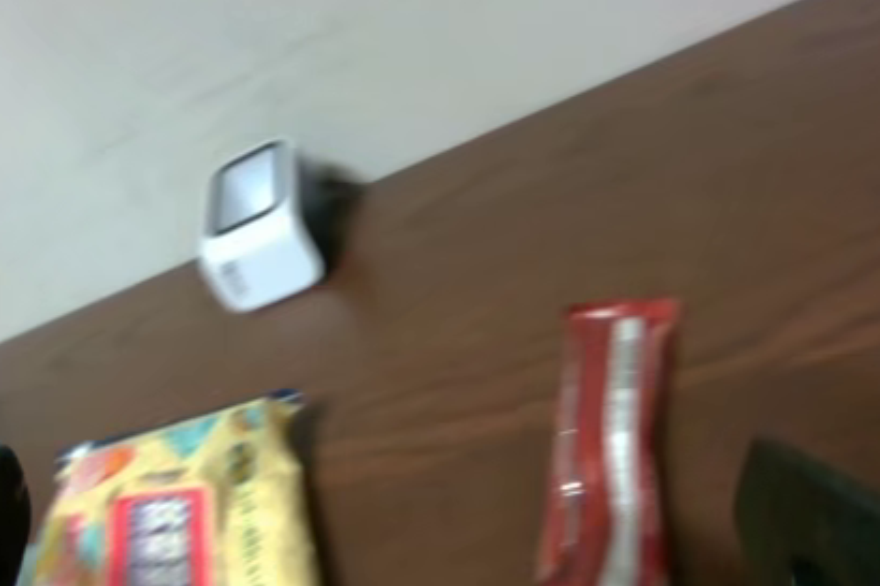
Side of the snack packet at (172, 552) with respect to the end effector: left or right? Left.
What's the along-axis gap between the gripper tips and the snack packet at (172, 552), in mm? 148 mm.
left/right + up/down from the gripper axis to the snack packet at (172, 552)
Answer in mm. Left 88 mm and down 171 mm.
